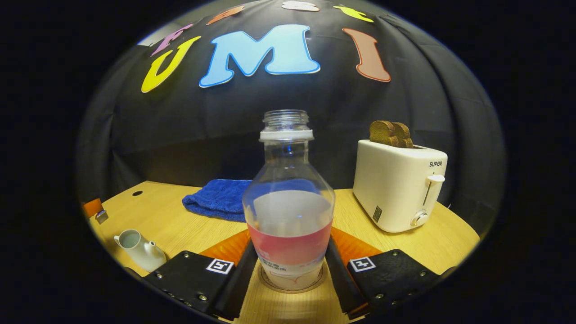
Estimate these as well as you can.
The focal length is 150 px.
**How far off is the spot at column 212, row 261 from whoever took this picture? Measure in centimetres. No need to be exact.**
The depth is 6 cm.

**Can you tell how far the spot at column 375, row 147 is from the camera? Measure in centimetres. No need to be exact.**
That's 23 cm.

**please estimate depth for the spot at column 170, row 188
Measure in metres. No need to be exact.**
I'd say 0.39 m.

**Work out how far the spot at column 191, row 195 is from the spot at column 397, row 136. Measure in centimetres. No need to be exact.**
I get 46 cm.

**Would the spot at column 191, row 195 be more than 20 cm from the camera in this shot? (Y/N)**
Y

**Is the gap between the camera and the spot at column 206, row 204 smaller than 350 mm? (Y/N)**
Y

